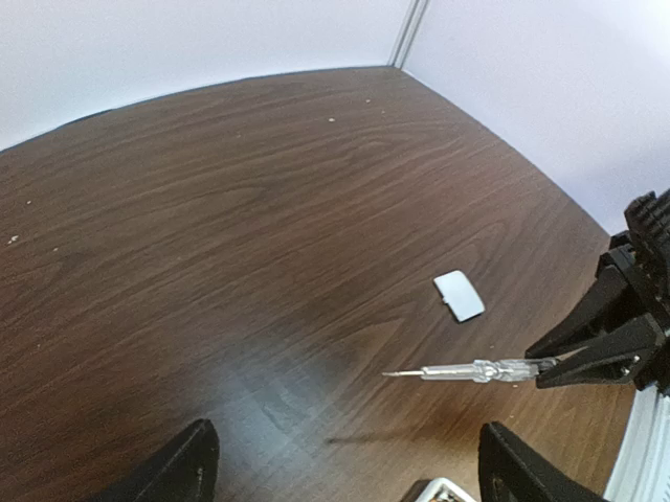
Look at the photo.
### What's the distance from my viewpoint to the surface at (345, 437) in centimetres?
21.8

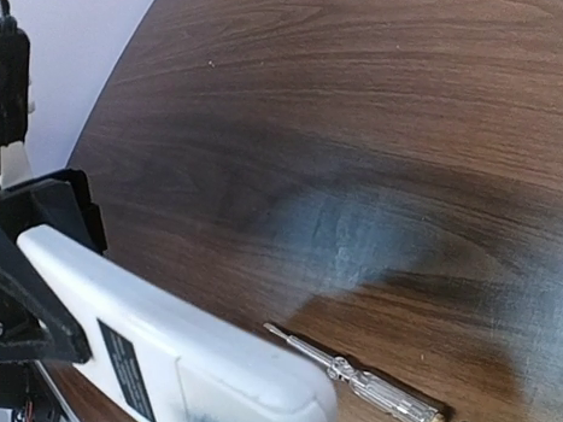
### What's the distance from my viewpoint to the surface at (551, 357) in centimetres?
16.2

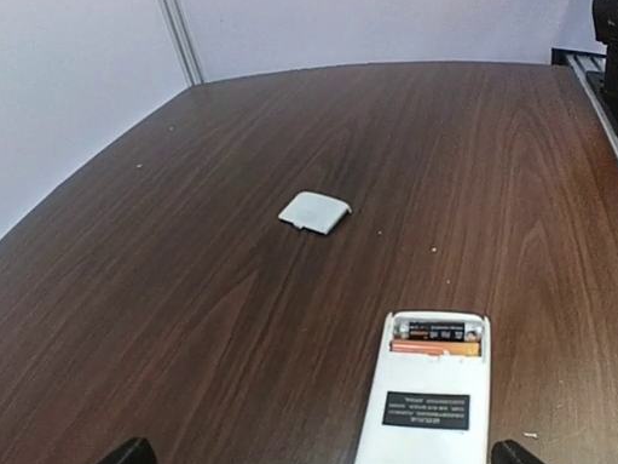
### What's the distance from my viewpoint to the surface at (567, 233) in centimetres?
24.0

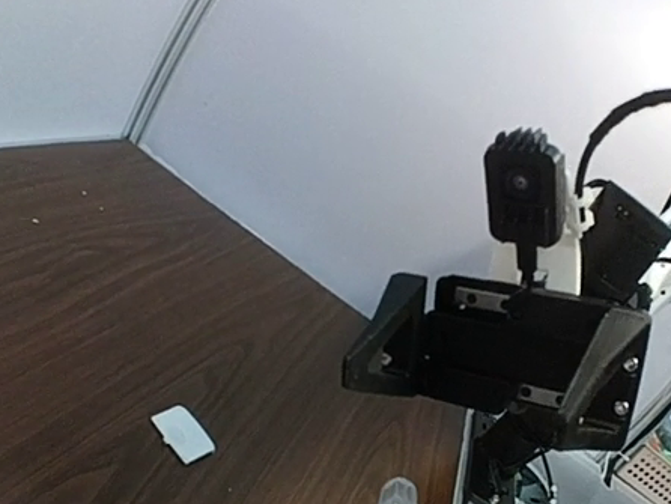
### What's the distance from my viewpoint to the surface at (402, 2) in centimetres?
71.1

